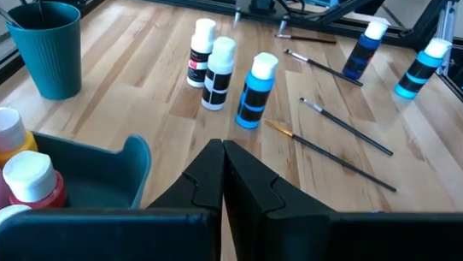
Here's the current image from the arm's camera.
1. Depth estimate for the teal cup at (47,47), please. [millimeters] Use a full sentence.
The depth of the teal cup at (47,47) is 308 millimeters.
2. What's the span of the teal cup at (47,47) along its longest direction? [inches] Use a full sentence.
At its longest, the teal cup at (47,47) measures roughly 4.7 inches.
